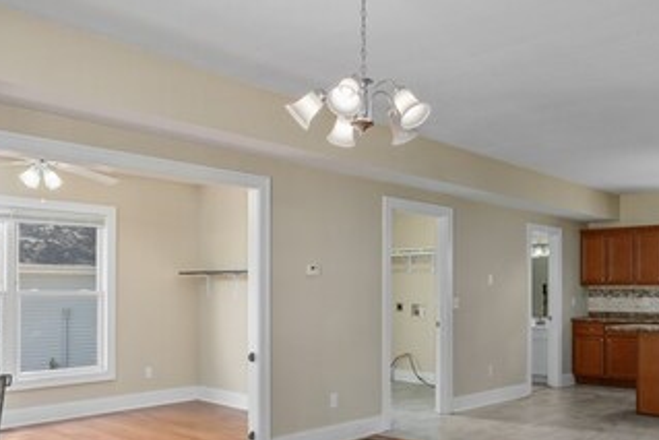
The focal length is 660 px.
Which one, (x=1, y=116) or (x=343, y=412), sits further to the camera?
(x=343, y=412)

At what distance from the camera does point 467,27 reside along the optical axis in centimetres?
357

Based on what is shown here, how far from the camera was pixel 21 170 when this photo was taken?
6649 mm

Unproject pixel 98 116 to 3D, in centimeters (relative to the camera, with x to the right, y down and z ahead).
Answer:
(-136, -60, 412)

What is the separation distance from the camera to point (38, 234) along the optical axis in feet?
22.6

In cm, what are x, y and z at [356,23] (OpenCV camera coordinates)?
(15, -100, 354)

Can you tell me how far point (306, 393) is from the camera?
538 centimetres

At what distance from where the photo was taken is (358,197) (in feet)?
19.6

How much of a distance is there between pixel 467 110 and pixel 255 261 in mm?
2000

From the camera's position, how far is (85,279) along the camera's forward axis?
7.21m

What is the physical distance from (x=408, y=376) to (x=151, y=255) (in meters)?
3.97

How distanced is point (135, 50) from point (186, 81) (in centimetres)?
36

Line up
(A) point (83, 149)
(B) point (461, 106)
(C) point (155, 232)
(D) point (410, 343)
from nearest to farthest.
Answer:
(A) point (83, 149) → (B) point (461, 106) → (C) point (155, 232) → (D) point (410, 343)

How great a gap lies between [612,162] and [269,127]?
405cm

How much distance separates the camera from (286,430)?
16.9 ft

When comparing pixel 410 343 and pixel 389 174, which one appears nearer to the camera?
pixel 389 174

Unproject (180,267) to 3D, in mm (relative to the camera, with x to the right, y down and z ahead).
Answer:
(-1720, 575, 7834)

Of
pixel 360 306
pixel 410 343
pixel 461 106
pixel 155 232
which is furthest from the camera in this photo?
pixel 410 343

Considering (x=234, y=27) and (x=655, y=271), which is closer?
(x=234, y=27)

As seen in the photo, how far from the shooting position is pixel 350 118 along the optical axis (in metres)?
2.95

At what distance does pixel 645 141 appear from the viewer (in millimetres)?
5966

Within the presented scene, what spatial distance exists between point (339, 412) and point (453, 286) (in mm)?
1995

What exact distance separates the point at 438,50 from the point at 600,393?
5773 millimetres
